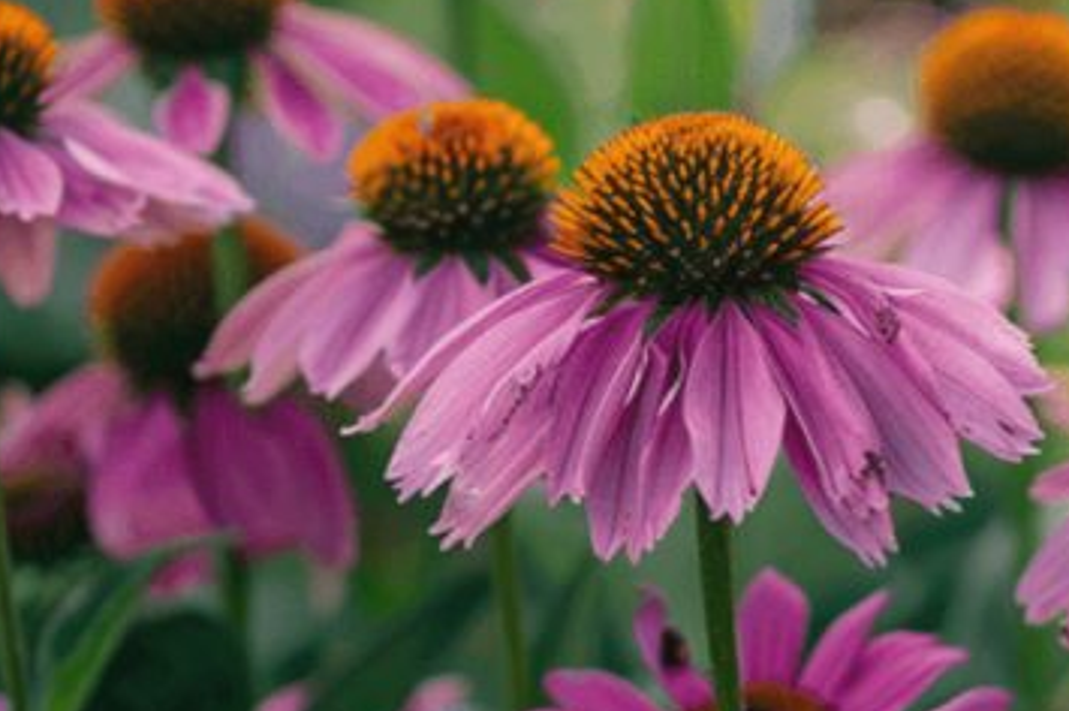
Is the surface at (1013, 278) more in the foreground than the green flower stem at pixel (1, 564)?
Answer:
no
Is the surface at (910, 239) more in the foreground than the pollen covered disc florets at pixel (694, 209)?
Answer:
no
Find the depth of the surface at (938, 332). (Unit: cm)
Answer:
Roughly 45.1 centimeters from the viewpoint.
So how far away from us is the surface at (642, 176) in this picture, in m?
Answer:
Estimated at 0.452 meters.
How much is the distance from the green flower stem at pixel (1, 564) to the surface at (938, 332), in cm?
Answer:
approx 13.3 centimeters
